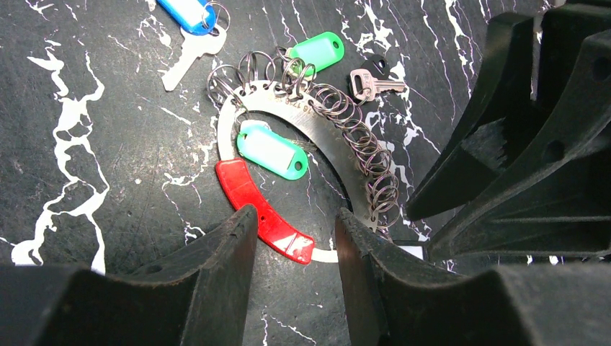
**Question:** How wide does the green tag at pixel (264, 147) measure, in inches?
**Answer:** 0.8

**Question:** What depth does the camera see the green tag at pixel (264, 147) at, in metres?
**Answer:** 0.190

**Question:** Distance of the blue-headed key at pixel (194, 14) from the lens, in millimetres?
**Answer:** 180

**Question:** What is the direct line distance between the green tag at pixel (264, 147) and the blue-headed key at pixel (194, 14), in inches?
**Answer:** 3.4

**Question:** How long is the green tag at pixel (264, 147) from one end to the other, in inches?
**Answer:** 1.9

